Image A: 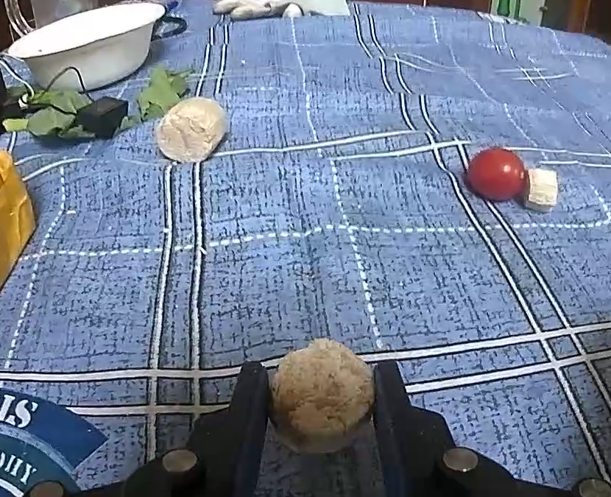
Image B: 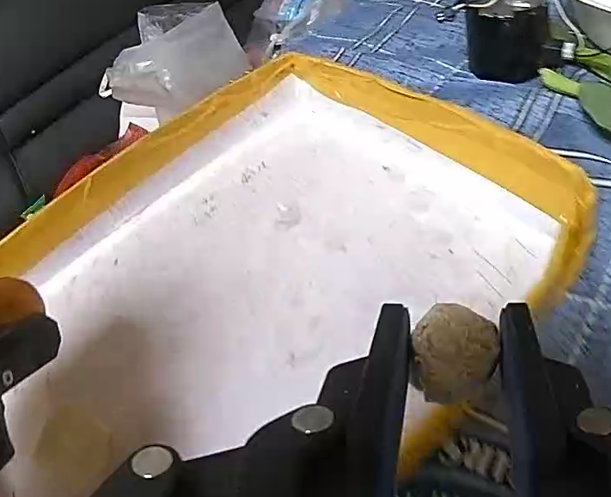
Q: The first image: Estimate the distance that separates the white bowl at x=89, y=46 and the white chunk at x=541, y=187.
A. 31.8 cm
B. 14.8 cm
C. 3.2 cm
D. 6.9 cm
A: A. 31.8 cm
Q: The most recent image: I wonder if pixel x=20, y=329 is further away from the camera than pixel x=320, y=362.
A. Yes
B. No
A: B. No
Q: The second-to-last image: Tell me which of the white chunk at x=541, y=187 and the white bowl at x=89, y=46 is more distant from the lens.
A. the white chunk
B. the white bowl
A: B. the white bowl
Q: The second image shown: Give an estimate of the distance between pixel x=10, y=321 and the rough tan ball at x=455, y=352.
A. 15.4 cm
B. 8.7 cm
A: A. 15.4 cm
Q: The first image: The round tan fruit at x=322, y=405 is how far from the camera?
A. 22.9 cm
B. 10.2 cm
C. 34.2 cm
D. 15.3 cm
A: B. 10.2 cm
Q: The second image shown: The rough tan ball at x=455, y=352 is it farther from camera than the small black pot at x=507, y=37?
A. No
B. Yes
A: A. No
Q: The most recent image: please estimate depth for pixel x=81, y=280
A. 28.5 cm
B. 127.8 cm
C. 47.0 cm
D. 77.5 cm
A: A. 28.5 cm
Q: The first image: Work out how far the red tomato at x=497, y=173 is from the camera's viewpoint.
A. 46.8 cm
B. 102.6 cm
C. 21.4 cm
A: C. 21.4 cm
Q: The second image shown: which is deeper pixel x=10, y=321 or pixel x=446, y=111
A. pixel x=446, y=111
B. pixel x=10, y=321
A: A. pixel x=446, y=111
